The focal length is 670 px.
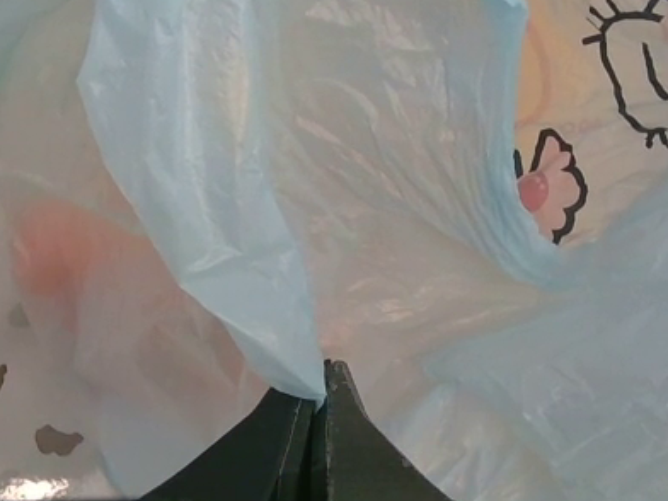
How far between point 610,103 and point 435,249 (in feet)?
0.438

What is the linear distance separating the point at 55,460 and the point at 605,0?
0.303 m

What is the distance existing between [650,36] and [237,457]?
10.55 inches

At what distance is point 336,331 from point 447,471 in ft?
0.158

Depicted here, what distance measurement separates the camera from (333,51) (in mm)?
176

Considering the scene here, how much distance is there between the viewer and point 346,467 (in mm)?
86

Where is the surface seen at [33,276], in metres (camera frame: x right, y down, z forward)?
(-0.126, 0.011, 0.281)

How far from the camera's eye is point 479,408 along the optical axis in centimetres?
17.1

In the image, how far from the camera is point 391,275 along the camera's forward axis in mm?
192

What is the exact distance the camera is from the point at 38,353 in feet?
0.927

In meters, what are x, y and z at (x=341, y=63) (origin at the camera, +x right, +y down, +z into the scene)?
(0.002, -0.049, 0.177)

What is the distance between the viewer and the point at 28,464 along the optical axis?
0.898 ft

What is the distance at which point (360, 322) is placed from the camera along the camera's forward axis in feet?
0.621

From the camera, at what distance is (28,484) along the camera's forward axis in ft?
0.894

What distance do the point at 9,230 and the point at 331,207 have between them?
165 millimetres

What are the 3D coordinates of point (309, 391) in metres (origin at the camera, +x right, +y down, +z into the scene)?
(-0.004, 0.025, 0.118)

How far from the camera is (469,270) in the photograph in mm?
193
